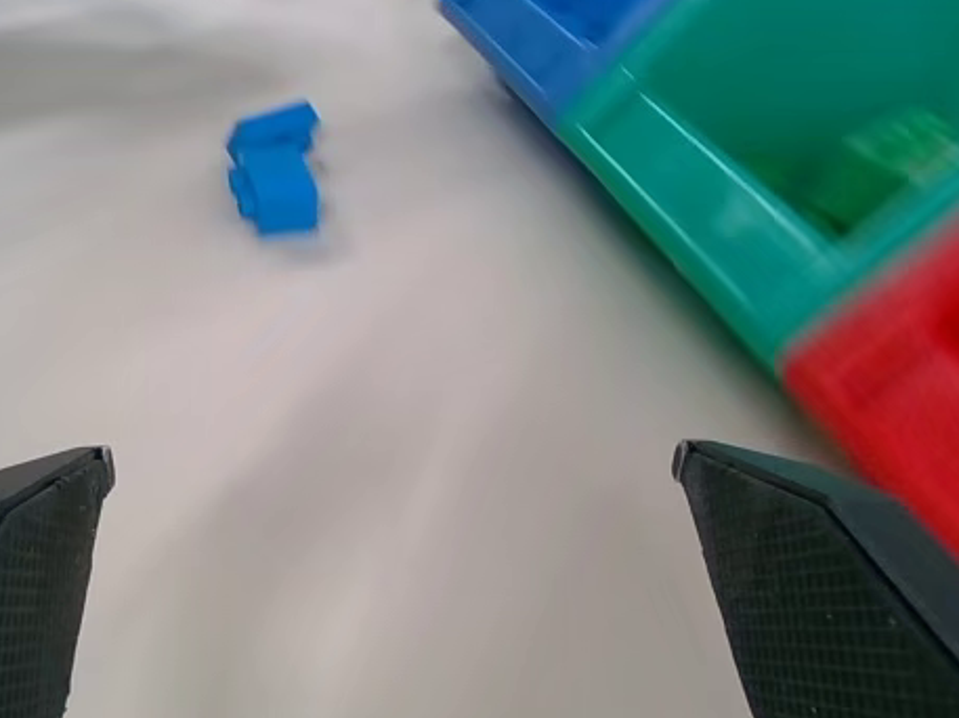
1. Looking at this image, is the blue block at (x=271, y=179) too wide for a gripper whose fingers open to 1cm? True or false?
true
2. Which direction, right or left, would a robot push the red block at (x=924, y=372) to get it to the blue block at (x=271, y=179)?
left
3. In the photo, compared with the red block at (x=924, y=372), is the blue block at (x=271, y=179) down or up?
up
